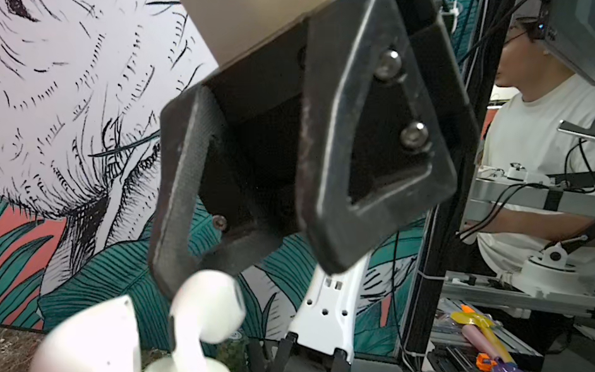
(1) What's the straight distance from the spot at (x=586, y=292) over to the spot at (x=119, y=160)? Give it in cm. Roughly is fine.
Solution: 130
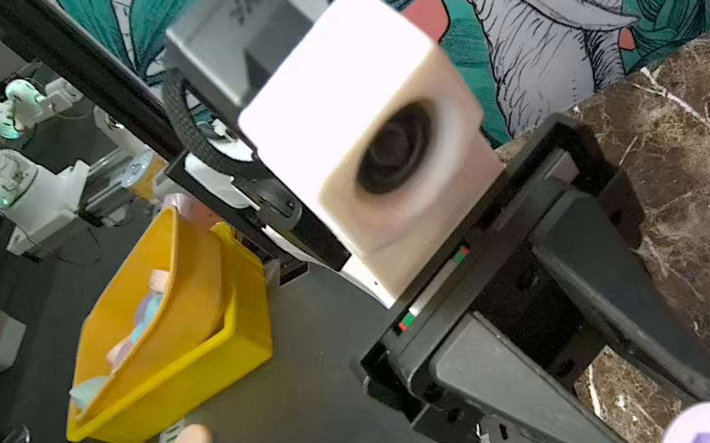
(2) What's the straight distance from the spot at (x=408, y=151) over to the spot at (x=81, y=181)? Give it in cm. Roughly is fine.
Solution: 123
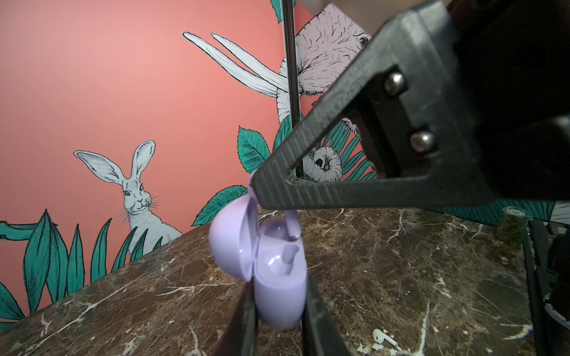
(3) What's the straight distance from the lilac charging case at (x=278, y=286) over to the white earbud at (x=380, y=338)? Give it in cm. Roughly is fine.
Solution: 34
